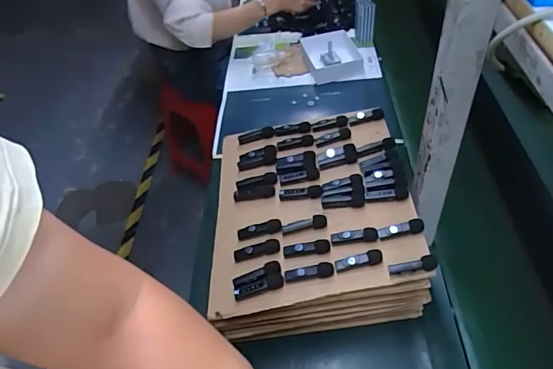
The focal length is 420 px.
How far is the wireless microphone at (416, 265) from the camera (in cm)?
55.1
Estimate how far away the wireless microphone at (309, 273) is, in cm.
55.8
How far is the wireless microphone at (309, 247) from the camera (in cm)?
58.9
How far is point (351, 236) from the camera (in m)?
0.58
